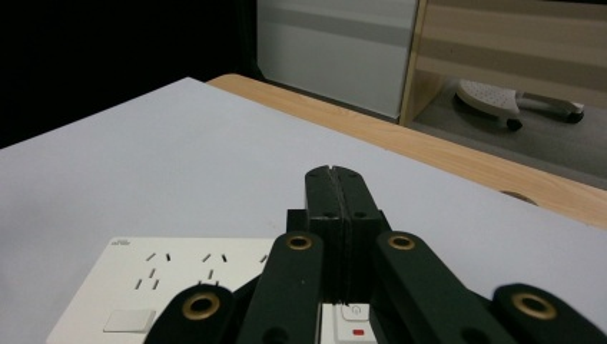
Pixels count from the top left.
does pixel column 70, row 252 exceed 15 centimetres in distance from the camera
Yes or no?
Yes
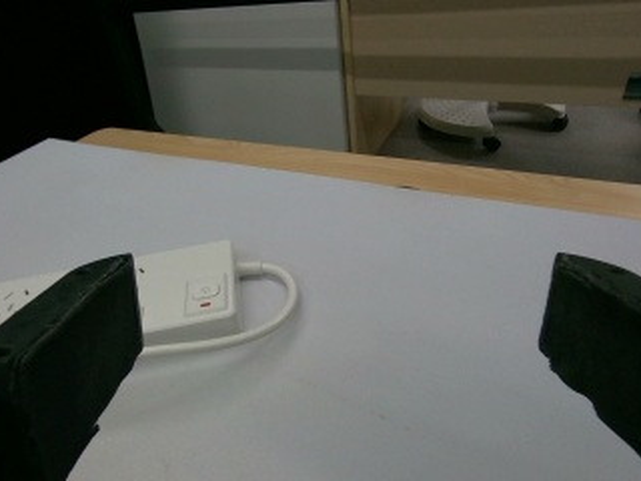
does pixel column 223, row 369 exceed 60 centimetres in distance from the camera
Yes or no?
No
